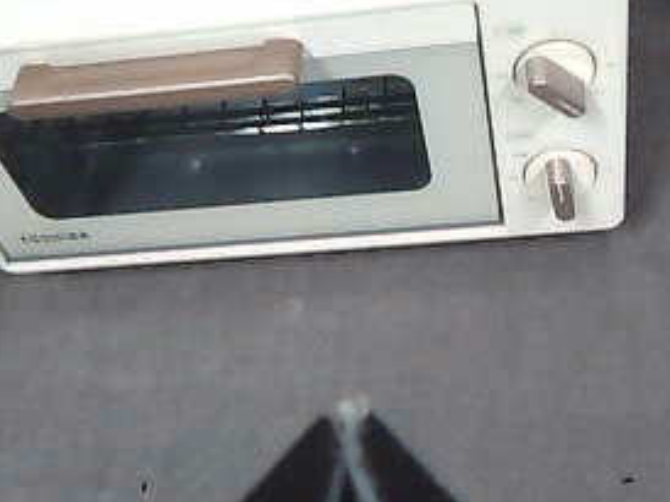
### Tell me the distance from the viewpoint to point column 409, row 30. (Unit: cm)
48.3 centimetres

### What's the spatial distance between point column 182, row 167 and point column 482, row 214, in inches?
6.5 inches

